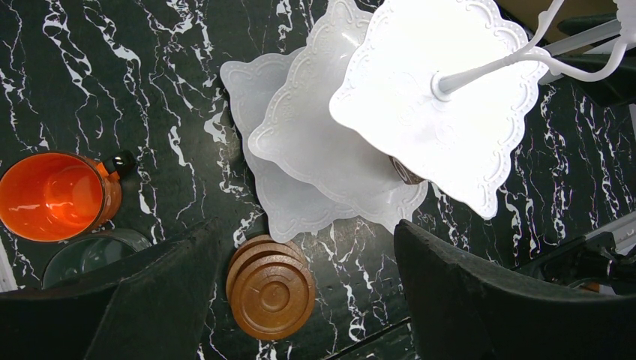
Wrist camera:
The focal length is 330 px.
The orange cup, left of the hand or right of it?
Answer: Left
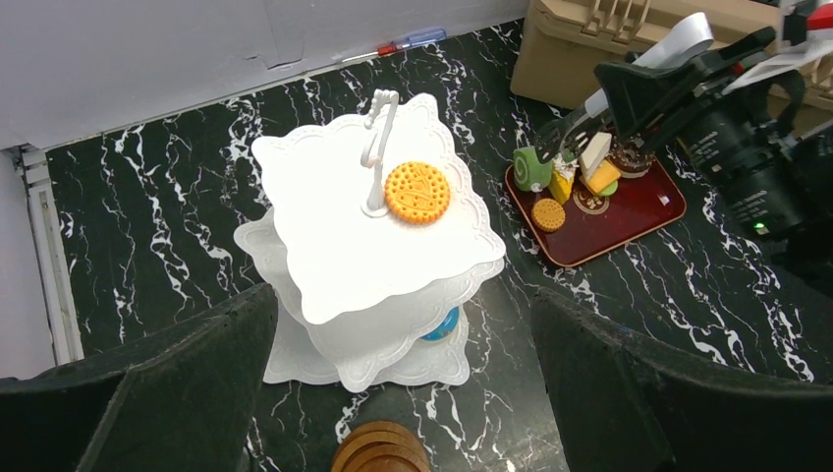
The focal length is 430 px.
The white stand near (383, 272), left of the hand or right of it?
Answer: Left
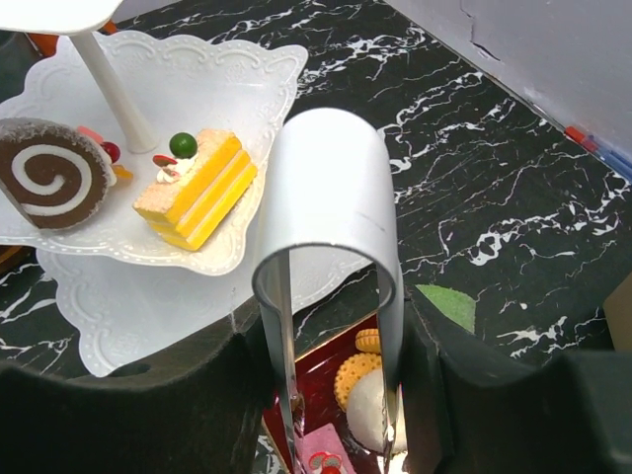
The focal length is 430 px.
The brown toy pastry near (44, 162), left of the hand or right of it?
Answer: Left
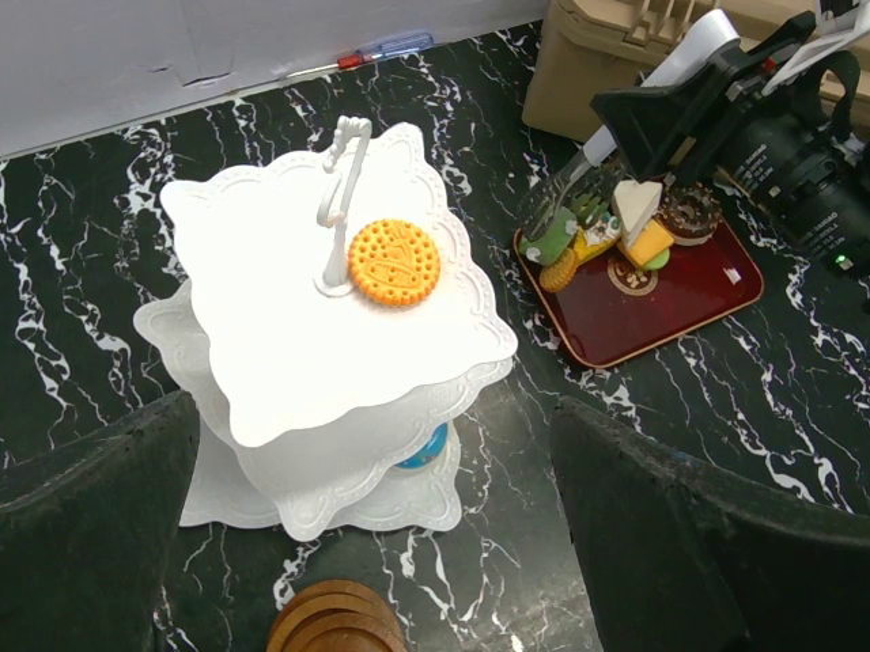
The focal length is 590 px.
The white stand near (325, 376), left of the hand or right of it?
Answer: Left
